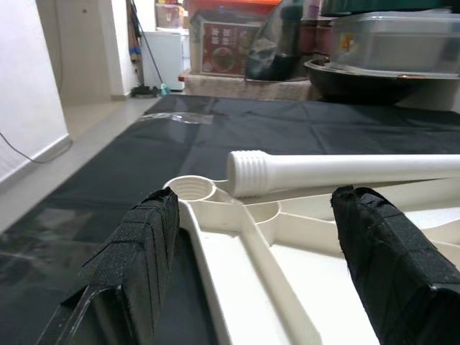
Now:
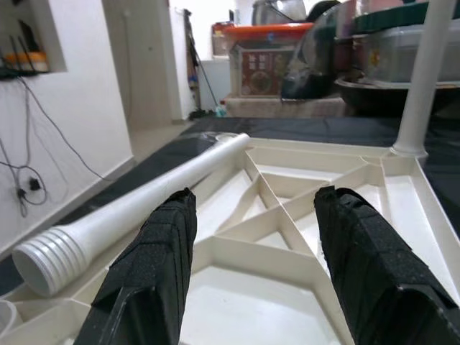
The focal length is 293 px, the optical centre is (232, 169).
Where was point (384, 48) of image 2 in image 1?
[358, 33]
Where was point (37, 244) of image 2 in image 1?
moved
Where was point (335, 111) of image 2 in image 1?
[298, 94]
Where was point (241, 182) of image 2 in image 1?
hidden
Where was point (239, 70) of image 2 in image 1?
[200, 44]
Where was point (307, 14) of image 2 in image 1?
out of view
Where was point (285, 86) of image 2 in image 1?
[250, 65]
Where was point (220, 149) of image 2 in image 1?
hidden
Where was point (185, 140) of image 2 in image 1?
[152, 121]
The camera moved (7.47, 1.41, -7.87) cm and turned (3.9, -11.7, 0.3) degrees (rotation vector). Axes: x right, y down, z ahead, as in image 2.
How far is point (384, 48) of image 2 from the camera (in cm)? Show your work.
Match in image 1: (358, 33)
Lens distortion: small
Corrected for the turn = (358, 33) rotated by (-3.9, 11.7, -0.3) degrees = (431, 41)
Parallax in x = 431 − 384 = 47 px
Pixels from centre = 431 − 232 = 199 px
Depth = (focal length × move right − pixels from centre × move ahead) / parallax = (293 × 7.47 − 199 × (-7.87)) / 47 = (2188.71 − (-1566.13)) / 47 = 3754.84 / 47 = 79.9 cm
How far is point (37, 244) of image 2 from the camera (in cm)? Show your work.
Match in image 1: it moved, so can't triangulate
Depth ≈ 21.8 cm
